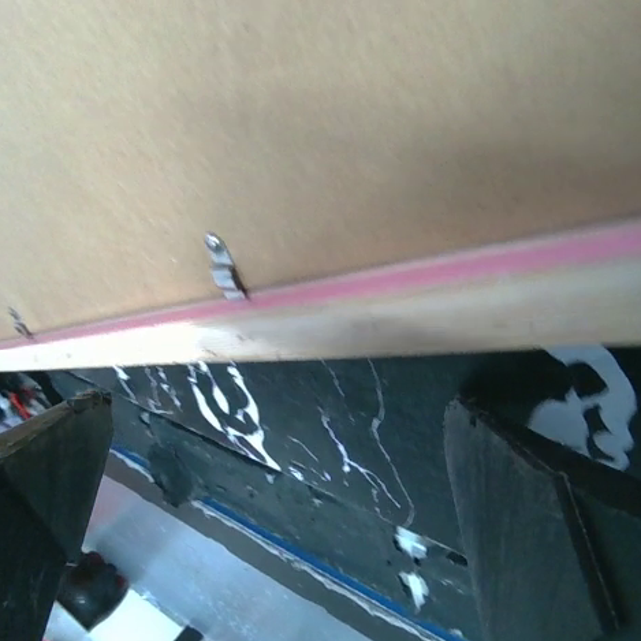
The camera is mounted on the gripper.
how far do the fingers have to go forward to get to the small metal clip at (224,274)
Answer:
4.2 centimetres
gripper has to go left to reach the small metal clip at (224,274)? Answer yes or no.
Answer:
yes
